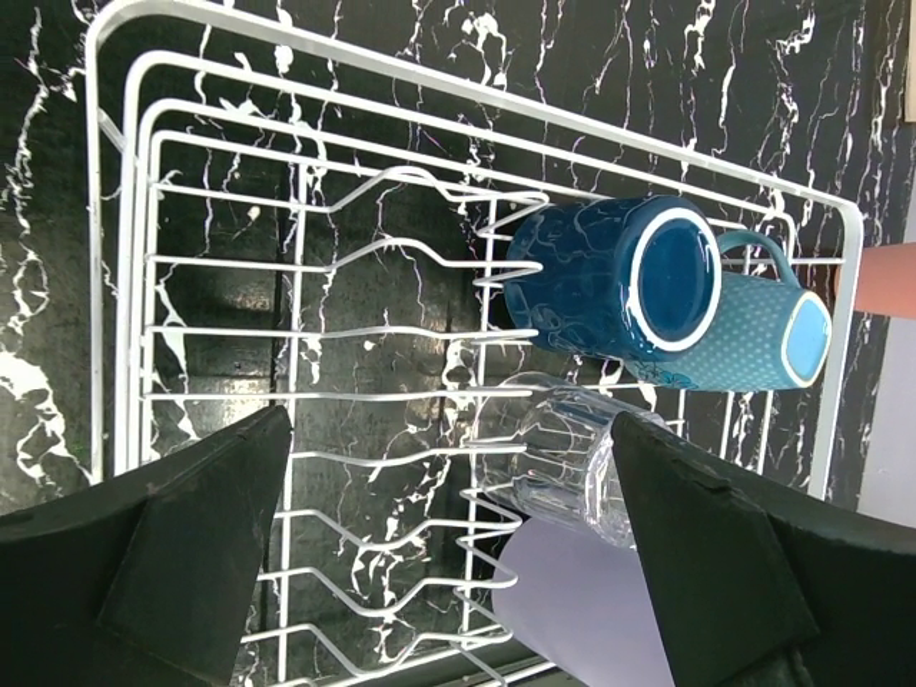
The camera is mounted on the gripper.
Input: If a visual-servo error is the light teal cup near [765, 342]'s pixel position minus the dark blue cup near [627, 285]'s, does the x part of that error point left or right?
Output: right
Input: If the robot kept only the left half of the image, would the light teal cup near [765, 342] still be visible?
Output: no
